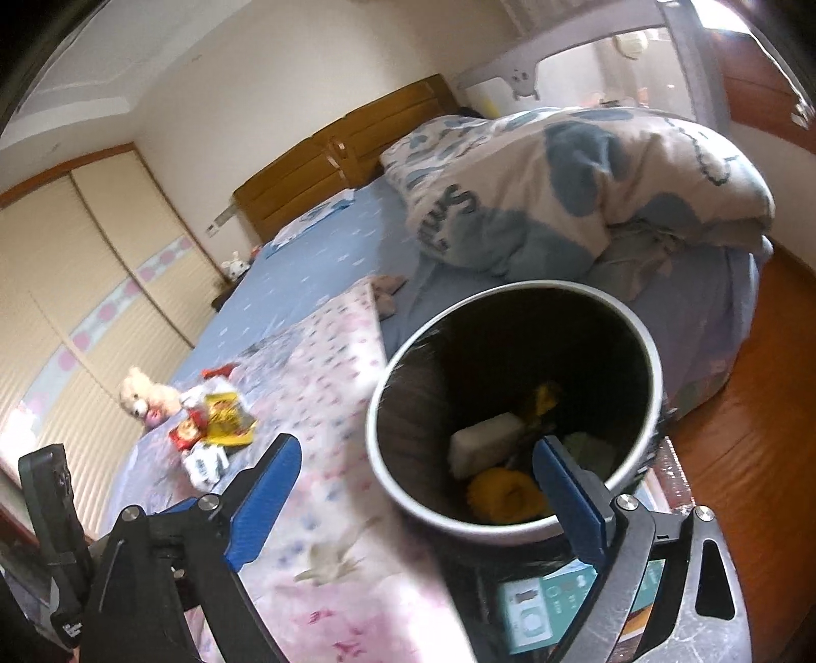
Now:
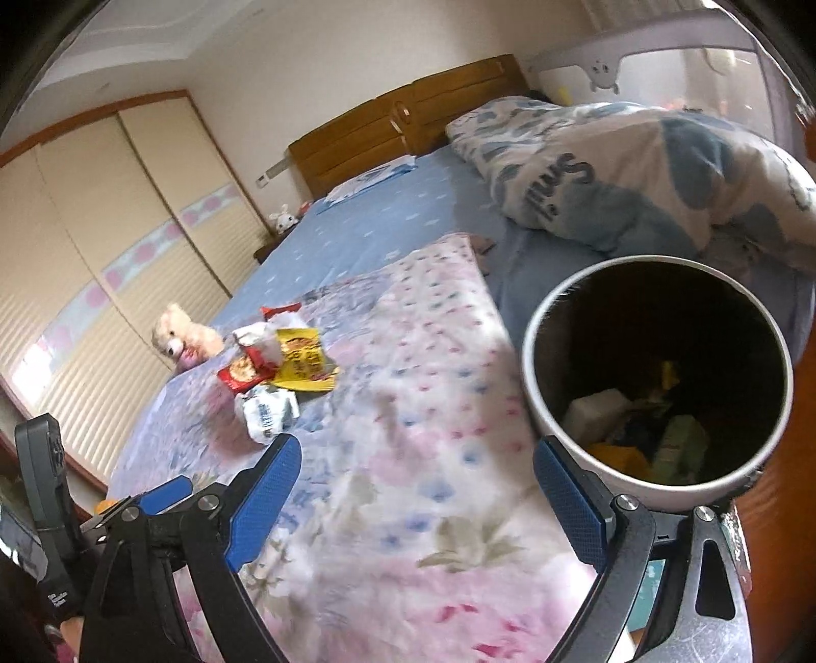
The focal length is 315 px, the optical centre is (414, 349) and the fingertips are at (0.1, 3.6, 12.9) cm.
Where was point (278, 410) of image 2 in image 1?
[211, 463]
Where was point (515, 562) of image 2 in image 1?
[356, 579]
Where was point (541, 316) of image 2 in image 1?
[393, 367]
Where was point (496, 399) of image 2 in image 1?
[356, 444]
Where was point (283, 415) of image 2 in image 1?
[216, 467]
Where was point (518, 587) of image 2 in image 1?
[360, 599]
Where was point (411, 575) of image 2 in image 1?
[293, 587]
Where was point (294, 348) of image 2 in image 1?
[218, 410]
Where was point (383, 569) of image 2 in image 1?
[278, 582]
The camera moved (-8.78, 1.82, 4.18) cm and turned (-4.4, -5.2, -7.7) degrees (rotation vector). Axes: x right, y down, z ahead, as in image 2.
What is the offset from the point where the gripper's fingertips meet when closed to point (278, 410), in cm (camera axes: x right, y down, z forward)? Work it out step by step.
In image 1: (211, 463)
Lens distortion: too large to triangulate
Depth by eye ≈ 26.8 cm
Right of the camera ≈ -12.6 cm
Down from the camera ≈ 5.6 cm
From the fingertips = (right, down, depth) − fingertips = (-12.6, 5.6, 26.8) − (0.1, 3.6, 12.9) = (-12.7, 2.0, 13.9) cm
Would the fingertips close on that exact spot? no
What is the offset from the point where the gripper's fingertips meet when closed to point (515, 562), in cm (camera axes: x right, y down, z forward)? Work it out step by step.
In image 1: (356, 579)
Lens distortion: too large to triangulate
Depth by eye ≈ 12.3 cm
Right of the camera ≈ 5.0 cm
Down from the camera ≈ 10.5 cm
From the fingertips = (right, down, depth) − fingertips = (5.0, 10.5, 12.3) − (0.1, 3.6, 12.9) = (4.9, 6.9, -0.6) cm
Would the fingertips close on that exact spot? no
